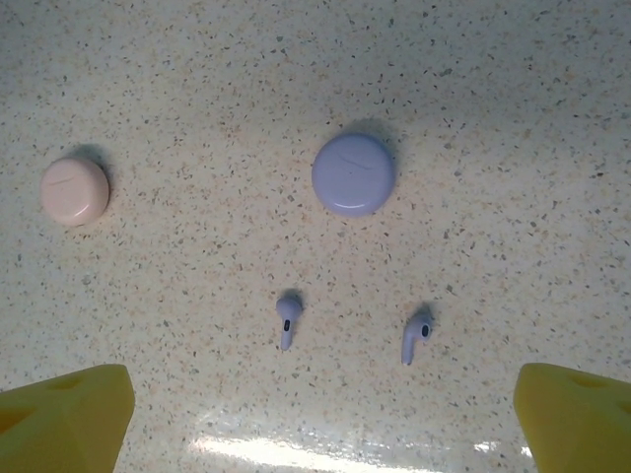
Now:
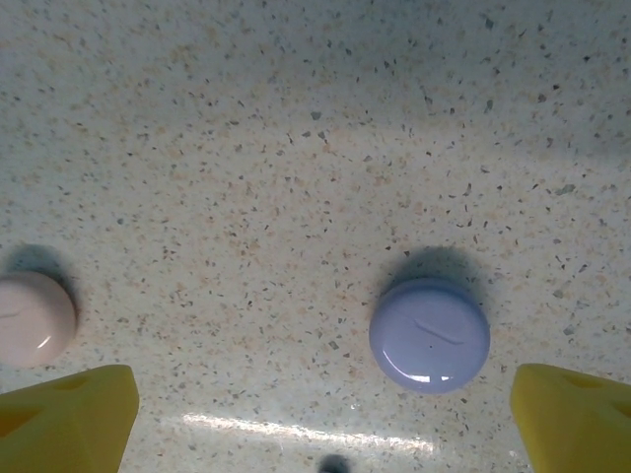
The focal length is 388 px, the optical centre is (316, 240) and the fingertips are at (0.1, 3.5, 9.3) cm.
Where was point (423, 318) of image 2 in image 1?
[345, 154]
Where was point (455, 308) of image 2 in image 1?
[369, 146]
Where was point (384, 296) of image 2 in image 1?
[322, 149]
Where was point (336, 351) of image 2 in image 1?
[292, 202]
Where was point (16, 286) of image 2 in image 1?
[72, 162]
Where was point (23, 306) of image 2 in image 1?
[75, 174]
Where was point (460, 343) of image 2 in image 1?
[371, 168]
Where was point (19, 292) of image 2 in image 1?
[74, 165]
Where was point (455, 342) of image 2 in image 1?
[367, 168]
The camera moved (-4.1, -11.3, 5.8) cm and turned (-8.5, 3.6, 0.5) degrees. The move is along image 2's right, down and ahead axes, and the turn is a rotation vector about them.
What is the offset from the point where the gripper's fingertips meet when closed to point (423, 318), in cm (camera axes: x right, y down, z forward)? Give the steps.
Same point in image 1: (345, 154)
Lens distortion: small
Corrected for the turn = (345, 154) rotated by (8.5, -3.6, -0.5) degrees = (320, 91)
Parallax in y = 91 - 318 = -227 px
Pixels from centre = 91 - 240 = -149 px
Depth = (focal length * move down - pixels from centre * move ahead) / parallax = (388 * (-11.3) - (-149) * 5.8) / (-227) = (-4384.4 - (-864.2)) / (-227) = -3520.2 / (-227) = 15.5 cm
Right of the camera = (x - centre x) * depth / focal length = (423 - 316) * 15.5 / 388 = 4.3 cm
Down from the camera = (y - centre y) * depth / focal length = (318 - 240) * 15.5 / 388 = 3.1 cm
From the fingertips = (right, down, depth) - fingertips = (4.3, 3.1, 15.5) - (0.1, 3.5, 9.3) = (4.2, -0.4, 6.2) cm
Between the fingers? no
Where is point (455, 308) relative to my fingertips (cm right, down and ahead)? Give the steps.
Same point in image 1: (369, 146)
Lens distortion: small
Corrected for the turn = (369, 146) rotated by (8.5, -3.6, -0.5) degrees = (345, 83)
Parallax in y = 83 - 308 = -225 px
Pixels from centre = 83 - 240 = -157 px
Depth = (focal length * move down - pixels from centre * move ahead) / parallax = (388 * (-11.3) - (-157) * 5.8) / (-225) = (-4384.4 - (-910.6)) / (-225) = -3473.8 / (-225) = 15.4 cm
Right of the camera = (x - centre x) * depth / focal length = (455 - 316) * 15.4 / 388 = 5.5 cm
Down from the camera = (y - centre y) * depth / focal length = (308 - 240) * 15.4 / 388 = 2.7 cm
From the fingertips = (right, down, depth) - fingertips = (5.5, 2.7, 15.4) - (0.1, 3.5, 9.3) = (5.4, -0.8, 6.1) cm
Between the fingers? no
